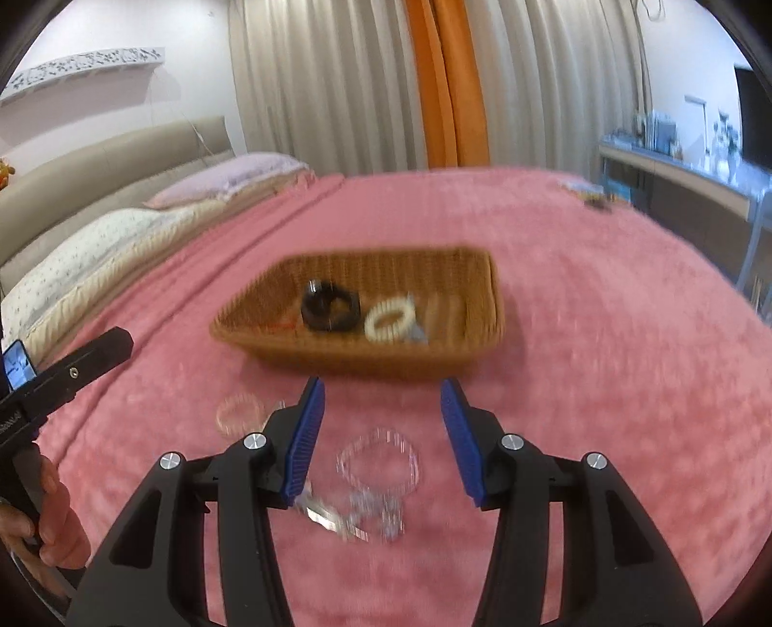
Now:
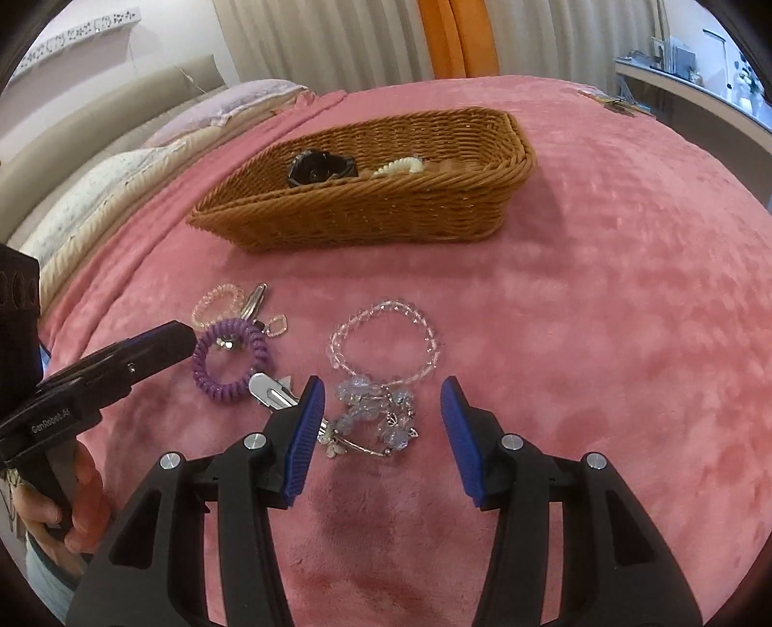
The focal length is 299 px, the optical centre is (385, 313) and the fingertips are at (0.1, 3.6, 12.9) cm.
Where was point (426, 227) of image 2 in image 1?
[415, 373]
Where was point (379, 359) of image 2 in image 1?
[376, 474]
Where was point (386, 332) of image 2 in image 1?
[381, 455]
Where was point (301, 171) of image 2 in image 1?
[312, 301]
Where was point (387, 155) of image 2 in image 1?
[385, 283]
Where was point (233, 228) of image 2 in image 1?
[253, 349]
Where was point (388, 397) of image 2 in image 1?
[383, 502]
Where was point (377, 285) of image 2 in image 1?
[374, 416]
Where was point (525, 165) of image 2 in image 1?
[495, 339]
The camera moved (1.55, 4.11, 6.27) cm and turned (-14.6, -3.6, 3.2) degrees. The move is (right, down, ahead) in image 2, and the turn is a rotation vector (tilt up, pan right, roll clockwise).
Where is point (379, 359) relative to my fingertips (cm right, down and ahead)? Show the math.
In image 1: (376, 474)
Lens distortion: too large to triangulate
Estimated depth ~ 15.3 cm
Right of the camera = (x - centre x) * depth / focal length = (379 - 385) * 15.3 / 299 = -0.3 cm
Down from the camera = (y - centre y) * depth / focal length = (359 - 313) * 15.3 / 299 = 2.4 cm
From the fingertips = (right, down, depth) - fingertips = (-0.3, 2.4, 15.3) - (0.1, 3.6, 12.9) = (-0.4, -1.2, 2.4) cm
Is that point where the fingertips would close? no
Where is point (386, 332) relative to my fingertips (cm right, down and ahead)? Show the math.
In image 1: (381, 455)
Lens distortion: too large to triangulate
Estimated depth ~ 16.3 cm
Right of the camera = (x - centre x) * depth / focal length = (386 - 385) * 16.3 / 299 = 0.1 cm
Down from the camera = (y - centre y) * depth / focal length = (332 - 313) * 16.3 / 299 = 1.0 cm
From the fingertips = (right, down, depth) - fingertips = (0.1, 1.0, 16.3) - (0.1, 3.6, 12.9) = (0.0, -2.6, 3.4) cm
Is that point where the fingertips would close? no
